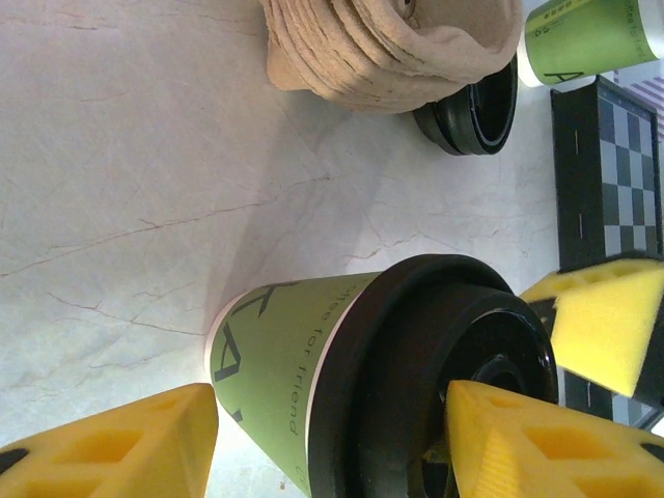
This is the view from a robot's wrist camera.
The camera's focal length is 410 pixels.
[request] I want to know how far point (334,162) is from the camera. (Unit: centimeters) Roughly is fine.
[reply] 23 centimeters.
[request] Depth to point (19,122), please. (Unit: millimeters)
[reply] 143 millimeters.
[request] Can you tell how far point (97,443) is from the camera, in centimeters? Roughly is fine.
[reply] 7 centimeters.
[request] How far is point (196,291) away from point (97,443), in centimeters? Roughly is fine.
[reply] 11 centimeters.
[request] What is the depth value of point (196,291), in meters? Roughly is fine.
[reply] 0.18 meters.
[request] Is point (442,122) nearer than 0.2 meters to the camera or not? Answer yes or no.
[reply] No.
